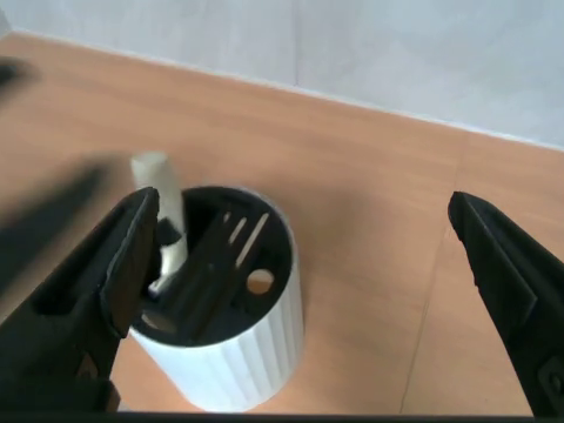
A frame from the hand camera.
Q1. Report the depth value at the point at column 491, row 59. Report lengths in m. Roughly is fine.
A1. About 0.55 metres.

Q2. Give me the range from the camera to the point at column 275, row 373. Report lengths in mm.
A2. About 372 millimetres.

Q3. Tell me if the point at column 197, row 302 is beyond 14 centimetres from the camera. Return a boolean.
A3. True

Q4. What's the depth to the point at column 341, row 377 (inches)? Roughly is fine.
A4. About 17 inches.

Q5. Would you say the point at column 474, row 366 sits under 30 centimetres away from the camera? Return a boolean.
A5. False

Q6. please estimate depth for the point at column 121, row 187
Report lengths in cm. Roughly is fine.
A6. About 64 centimetres.

